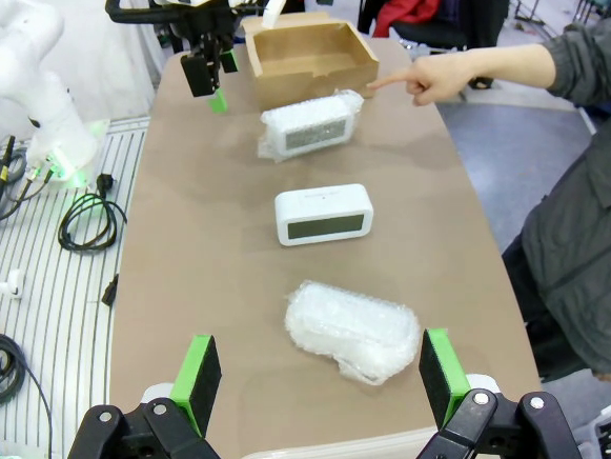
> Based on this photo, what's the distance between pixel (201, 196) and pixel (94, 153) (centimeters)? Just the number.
44.2
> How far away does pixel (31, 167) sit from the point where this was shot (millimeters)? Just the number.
777
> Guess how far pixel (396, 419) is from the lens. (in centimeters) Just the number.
43.0
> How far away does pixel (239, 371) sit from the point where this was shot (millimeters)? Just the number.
466
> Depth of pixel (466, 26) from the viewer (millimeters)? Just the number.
2081
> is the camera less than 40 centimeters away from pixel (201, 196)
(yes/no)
no
